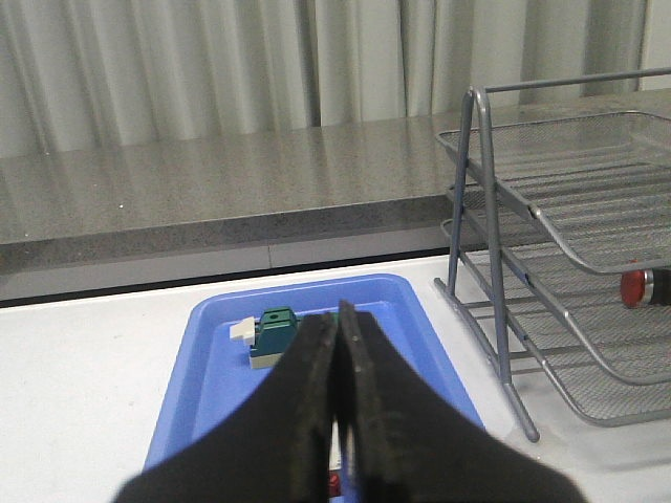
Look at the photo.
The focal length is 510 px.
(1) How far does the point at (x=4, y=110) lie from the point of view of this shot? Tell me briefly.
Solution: The point at (x=4, y=110) has a depth from the camera of 1156 mm.
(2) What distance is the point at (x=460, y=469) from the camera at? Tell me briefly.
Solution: The point at (x=460, y=469) appears at a camera distance of 64 mm.
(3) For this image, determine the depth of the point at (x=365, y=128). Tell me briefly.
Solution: In camera coordinates, the point at (x=365, y=128) has a depth of 1168 mm.
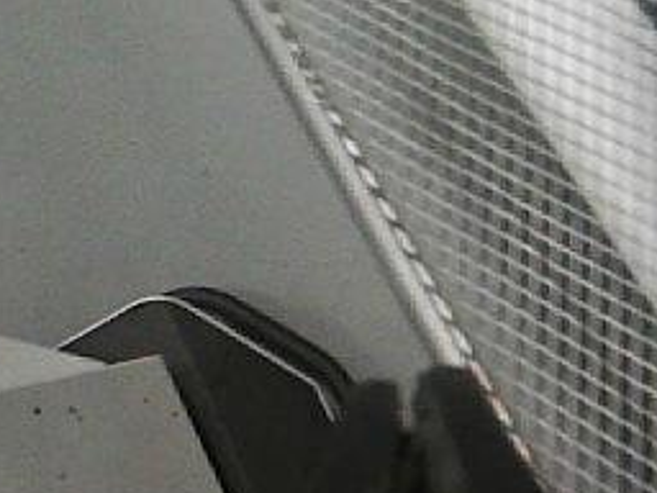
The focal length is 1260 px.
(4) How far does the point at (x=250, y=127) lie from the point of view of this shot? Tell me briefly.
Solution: The point at (x=250, y=127) has a depth from the camera of 1182 mm.
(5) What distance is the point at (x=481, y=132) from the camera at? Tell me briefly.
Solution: The point at (x=481, y=132) appears at a camera distance of 308 mm.
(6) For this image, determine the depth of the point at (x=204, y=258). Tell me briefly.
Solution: In camera coordinates, the point at (x=204, y=258) has a depth of 1171 mm.
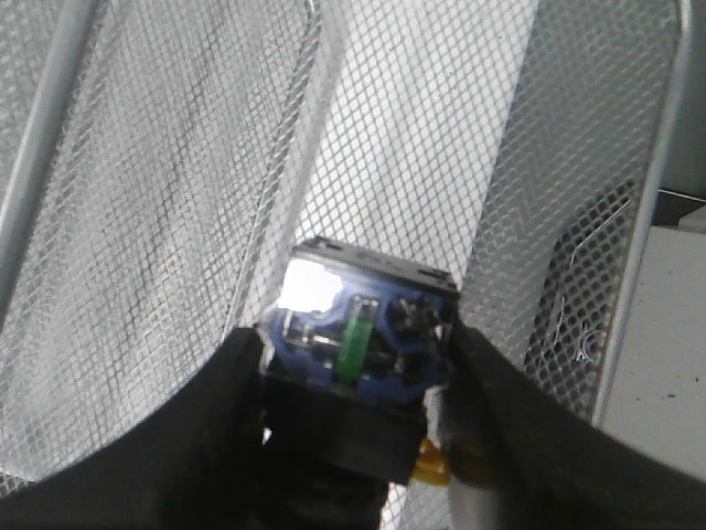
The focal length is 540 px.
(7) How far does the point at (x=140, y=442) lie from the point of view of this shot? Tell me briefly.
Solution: The point at (x=140, y=442) has a depth from the camera of 74 mm.
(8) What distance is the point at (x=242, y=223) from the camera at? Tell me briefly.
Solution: The point at (x=242, y=223) appears at a camera distance of 272 mm.
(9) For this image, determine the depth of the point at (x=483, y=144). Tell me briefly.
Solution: In camera coordinates, the point at (x=483, y=144) has a depth of 263 mm.
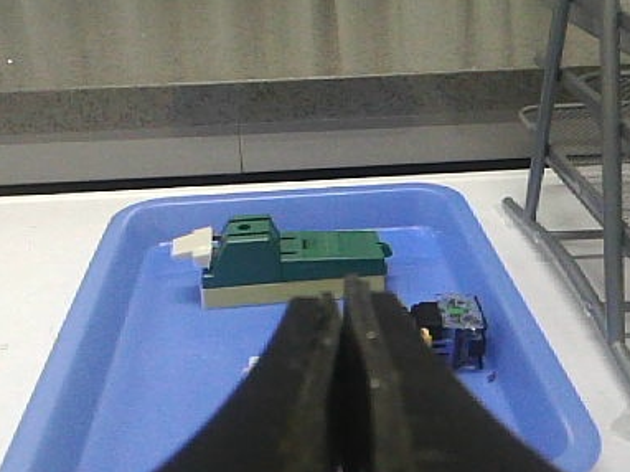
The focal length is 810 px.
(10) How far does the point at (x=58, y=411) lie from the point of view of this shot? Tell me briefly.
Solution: The point at (x=58, y=411) has a depth from the camera of 409 mm.
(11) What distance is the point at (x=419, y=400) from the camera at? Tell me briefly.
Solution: The point at (x=419, y=400) appears at a camera distance of 88 mm.
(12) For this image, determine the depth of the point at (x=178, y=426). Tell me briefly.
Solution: In camera coordinates, the point at (x=178, y=426) has a depth of 428 mm.
